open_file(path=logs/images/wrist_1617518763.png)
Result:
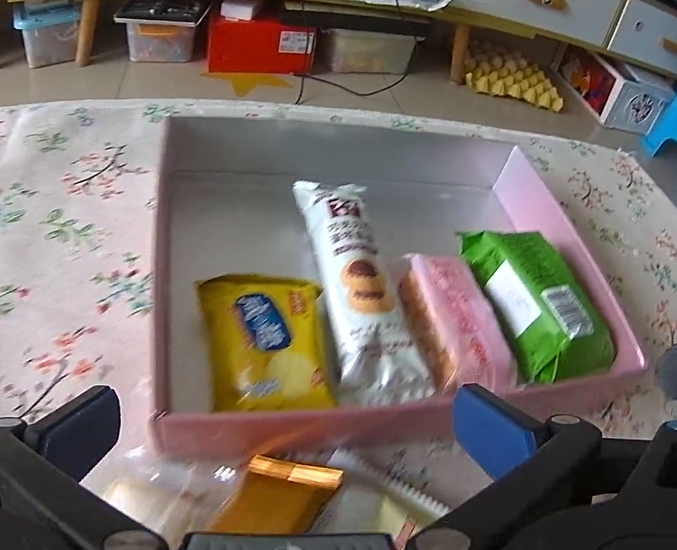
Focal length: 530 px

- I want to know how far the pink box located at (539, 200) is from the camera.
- Approximately 11 inches.
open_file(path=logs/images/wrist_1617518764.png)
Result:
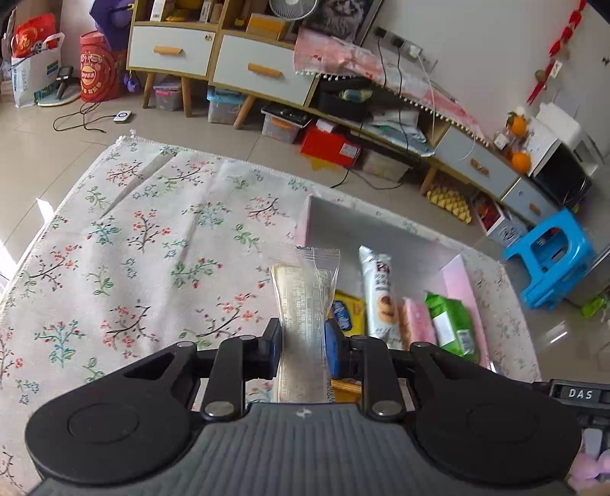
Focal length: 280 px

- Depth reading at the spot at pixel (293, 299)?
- Approximately 5 inches.
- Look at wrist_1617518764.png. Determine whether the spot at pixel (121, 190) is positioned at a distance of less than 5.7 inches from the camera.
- Nope.
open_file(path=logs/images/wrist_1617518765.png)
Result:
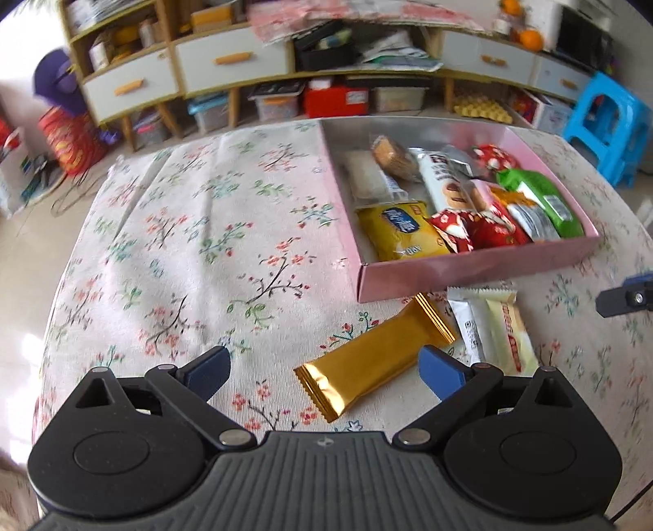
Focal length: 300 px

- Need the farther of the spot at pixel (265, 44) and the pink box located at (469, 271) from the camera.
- The spot at pixel (265, 44).
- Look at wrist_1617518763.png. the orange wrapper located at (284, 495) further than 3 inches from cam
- Yep.
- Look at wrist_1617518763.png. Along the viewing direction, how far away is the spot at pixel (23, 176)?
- Approximately 10 inches.
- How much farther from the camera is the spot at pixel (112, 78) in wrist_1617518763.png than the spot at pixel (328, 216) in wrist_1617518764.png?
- 21 inches.
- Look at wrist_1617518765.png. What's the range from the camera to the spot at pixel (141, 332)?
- Approximately 7 inches.
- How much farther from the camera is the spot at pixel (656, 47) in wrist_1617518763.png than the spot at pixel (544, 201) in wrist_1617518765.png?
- 30 inches.
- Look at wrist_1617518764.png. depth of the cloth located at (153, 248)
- Approximately 9 inches.
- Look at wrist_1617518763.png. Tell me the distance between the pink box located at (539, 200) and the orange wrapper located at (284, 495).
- Approximately 8 inches.
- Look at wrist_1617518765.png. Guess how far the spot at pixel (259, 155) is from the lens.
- Approximately 11 inches.
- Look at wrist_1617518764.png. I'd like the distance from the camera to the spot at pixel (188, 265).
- Approximately 9 inches.
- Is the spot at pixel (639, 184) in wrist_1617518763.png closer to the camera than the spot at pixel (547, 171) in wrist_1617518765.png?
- Nope.
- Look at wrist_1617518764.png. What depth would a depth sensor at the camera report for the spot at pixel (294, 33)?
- Approximately 27 inches.
